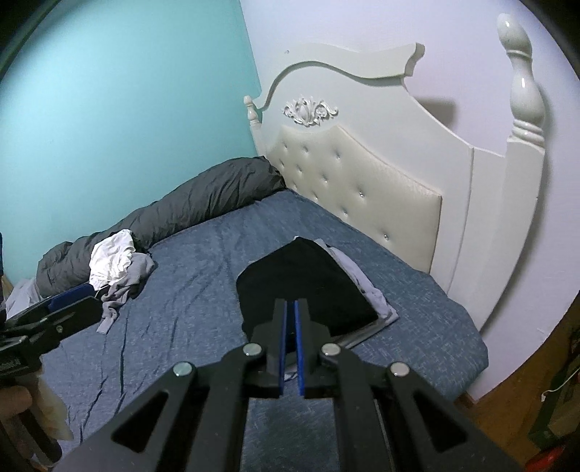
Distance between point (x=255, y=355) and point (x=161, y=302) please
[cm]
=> Straight line: 75.4 cm.
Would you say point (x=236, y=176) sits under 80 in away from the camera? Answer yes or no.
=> Yes
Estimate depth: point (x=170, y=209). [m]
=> It's 1.024 m away.
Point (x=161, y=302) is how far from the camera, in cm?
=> Looks like 67.4 cm.
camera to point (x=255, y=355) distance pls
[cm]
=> Looks like 7.4 cm.
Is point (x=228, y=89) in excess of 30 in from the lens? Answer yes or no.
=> Yes
